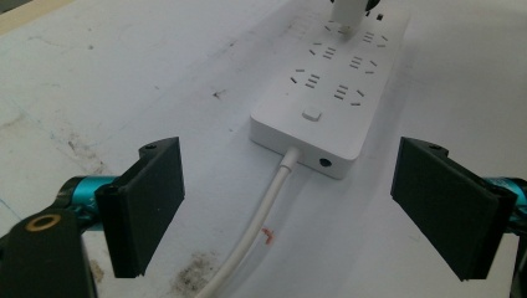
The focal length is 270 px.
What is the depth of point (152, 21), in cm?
31.4
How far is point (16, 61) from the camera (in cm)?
27.2
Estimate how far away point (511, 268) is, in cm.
17.9
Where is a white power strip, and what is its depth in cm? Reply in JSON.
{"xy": [312, 114], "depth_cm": 20.3}
